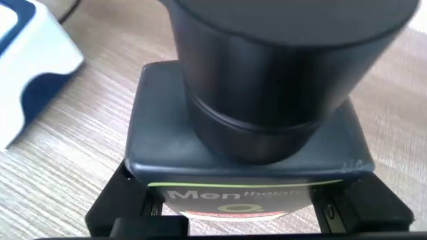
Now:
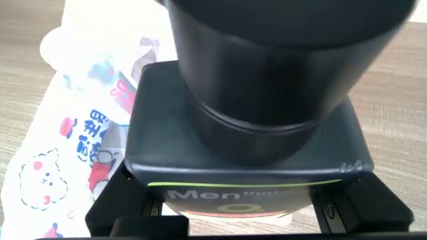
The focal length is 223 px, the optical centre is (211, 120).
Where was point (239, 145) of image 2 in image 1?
on the gripper
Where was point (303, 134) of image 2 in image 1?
on the gripper
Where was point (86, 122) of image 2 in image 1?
out of view
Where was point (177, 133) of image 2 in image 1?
moved
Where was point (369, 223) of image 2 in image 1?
on the gripper
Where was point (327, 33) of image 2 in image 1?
on the gripper
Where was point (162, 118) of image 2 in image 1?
moved
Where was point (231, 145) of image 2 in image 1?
on the gripper
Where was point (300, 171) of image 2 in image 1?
moved
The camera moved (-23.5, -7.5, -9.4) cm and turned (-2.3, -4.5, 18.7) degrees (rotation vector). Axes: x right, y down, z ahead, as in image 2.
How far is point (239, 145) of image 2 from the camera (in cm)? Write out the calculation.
In image 1: it moves with the camera, so can't triangulate
Estimated depth ≈ 6.0 cm
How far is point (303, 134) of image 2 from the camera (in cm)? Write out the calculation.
In image 1: it moves with the camera, so can't triangulate
Estimated depth ≈ 5.8 cm
